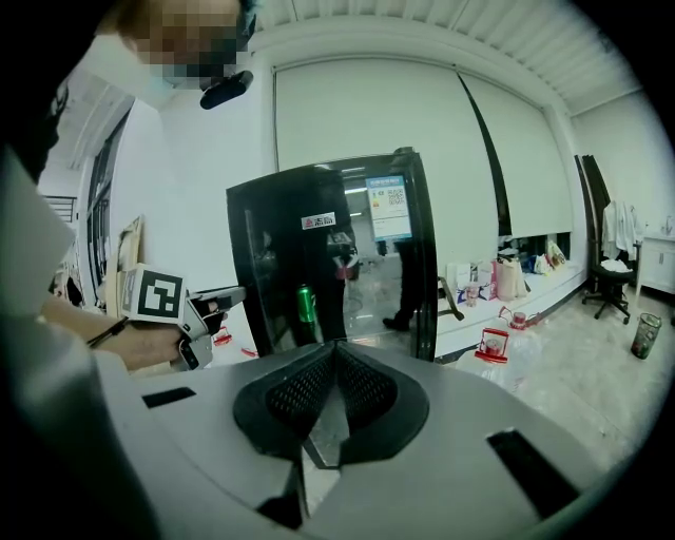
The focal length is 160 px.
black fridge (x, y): (x=280, y=265)
